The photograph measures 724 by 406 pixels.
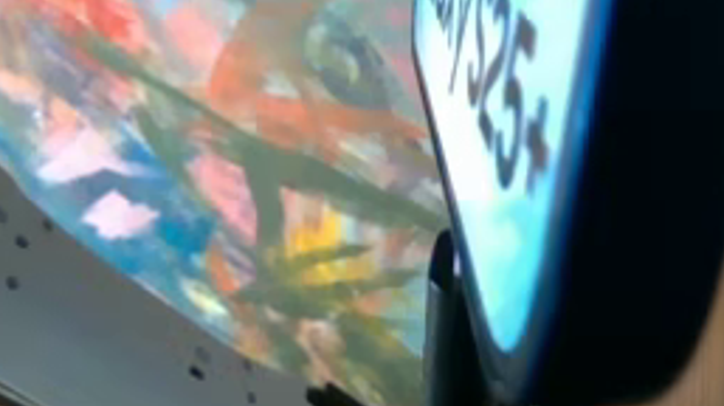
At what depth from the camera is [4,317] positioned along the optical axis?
0.367m

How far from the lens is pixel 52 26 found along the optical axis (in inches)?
44.20

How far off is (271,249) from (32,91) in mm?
399

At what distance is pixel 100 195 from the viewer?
1.387 m

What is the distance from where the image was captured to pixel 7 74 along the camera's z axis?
1.217 metres

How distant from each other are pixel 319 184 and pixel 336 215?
0.062 m

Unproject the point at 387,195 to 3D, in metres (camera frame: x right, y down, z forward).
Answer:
(0.036, -0.010, 1.214)

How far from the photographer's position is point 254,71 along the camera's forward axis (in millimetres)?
1095

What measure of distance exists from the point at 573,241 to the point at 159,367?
377 mm

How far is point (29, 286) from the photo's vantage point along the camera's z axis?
0.373 m

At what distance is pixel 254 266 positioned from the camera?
1433 millimetres

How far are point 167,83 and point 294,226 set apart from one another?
0.954ft

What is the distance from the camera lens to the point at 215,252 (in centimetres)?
142.5

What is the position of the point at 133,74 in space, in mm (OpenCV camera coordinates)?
(-281, -161, 1157)

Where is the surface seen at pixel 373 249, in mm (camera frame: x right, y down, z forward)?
(19, 65, 1314)

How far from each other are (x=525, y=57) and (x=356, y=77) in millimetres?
1023

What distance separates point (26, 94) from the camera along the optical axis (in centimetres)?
124.0
